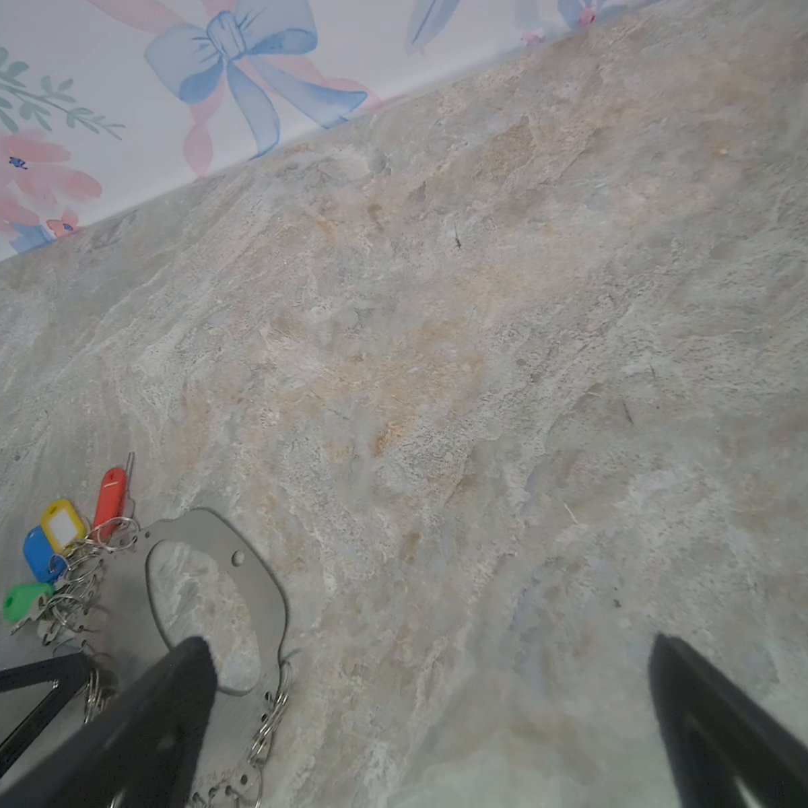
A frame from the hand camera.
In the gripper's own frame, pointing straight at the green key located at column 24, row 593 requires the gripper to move down.
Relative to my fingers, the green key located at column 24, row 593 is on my left.
